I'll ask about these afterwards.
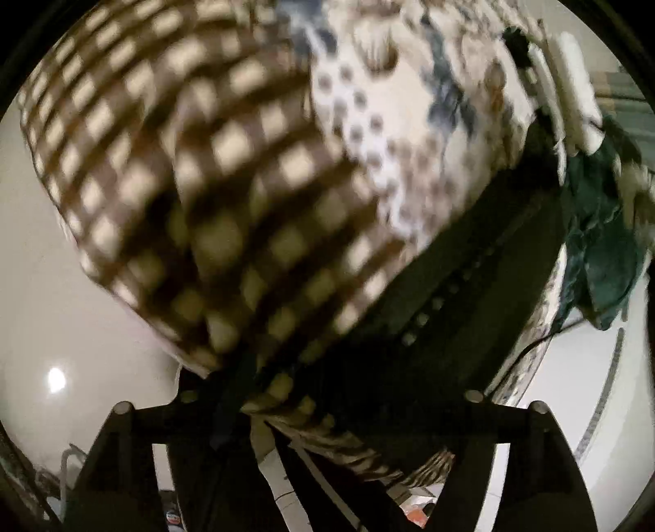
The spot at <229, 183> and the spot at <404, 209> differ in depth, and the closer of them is the spot at <229, 183>.
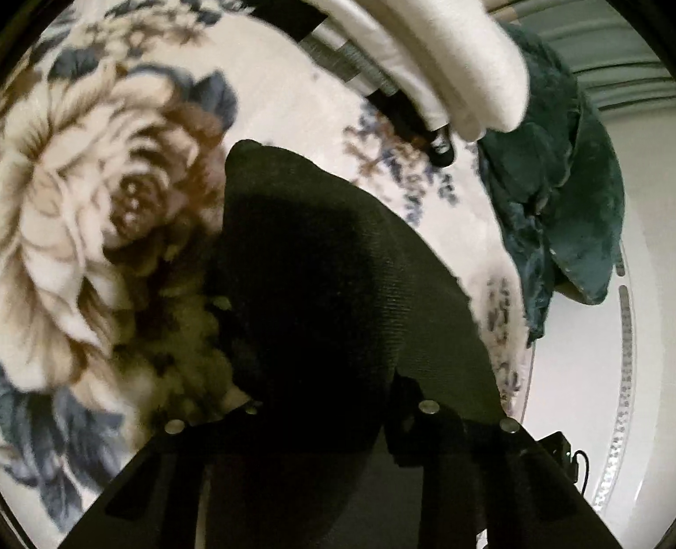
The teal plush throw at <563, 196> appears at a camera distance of 0.444 meters.
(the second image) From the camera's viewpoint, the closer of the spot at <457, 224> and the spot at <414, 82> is the spot at <414, 82>.
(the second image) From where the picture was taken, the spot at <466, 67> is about 0.158 meters away.
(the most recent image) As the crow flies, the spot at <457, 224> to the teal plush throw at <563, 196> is 0.409 meters.
